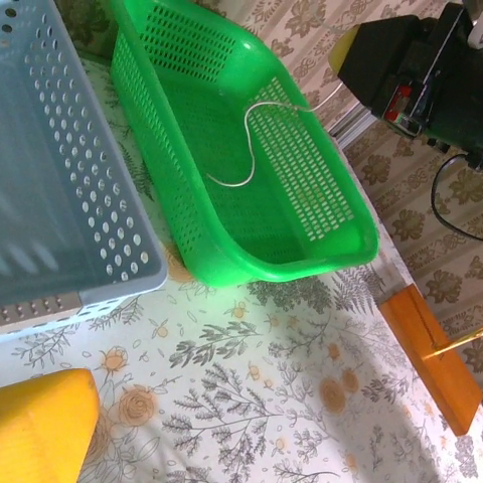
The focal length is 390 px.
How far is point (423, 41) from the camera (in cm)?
21.4
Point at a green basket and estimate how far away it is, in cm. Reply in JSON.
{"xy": [190, 70], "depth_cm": 54.2}
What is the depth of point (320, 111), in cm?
80.7
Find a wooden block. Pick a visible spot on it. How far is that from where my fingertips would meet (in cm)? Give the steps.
Where the fingertips would meet: at (291, 385), depth: about 9.4 cm
Wooden block: at (456, 392), depth: about 57.9 cm
Ahead = object depth - fingertip depth = 57.9 - 9.4 = 48.5 cm
Right of the fingertips: about 25.5 cm
Down from the fingertips: about 19.0 cm
Straight-line distance = sqrt(ahead^2 + right^2 + down^2) = sqrt(48.5^2 + 25.5^2 + 19.0^2) = 58.0 cm
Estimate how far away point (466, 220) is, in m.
0.728
